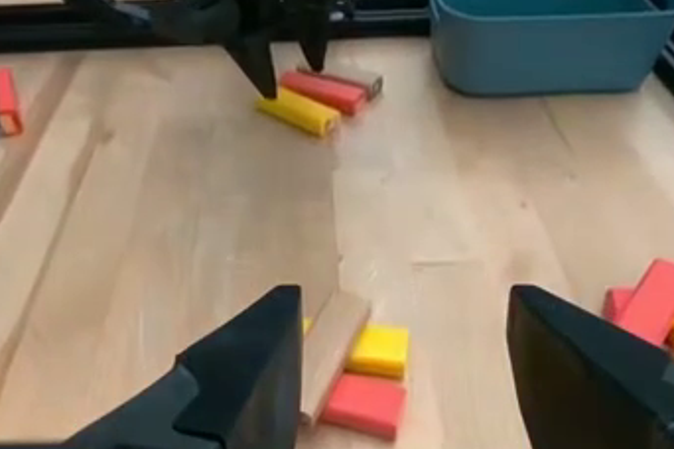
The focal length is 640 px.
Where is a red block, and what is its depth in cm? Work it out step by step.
Location: (365, 398)
Opposite edges: (330, 394), (401, 413)
Size in pixels = sqrt((401 - 330)^2 + (413 - 394)^2) = 73 px
True size ≈ 3.6 cm
Depth = focal length * true size / size in pixels = 640 * 3.6 / 73 = 31.6 cm
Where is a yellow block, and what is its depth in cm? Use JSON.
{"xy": [296, 109], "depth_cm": 51.8}
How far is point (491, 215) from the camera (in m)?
0.44
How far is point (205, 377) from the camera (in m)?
0.07
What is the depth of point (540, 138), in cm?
50.9
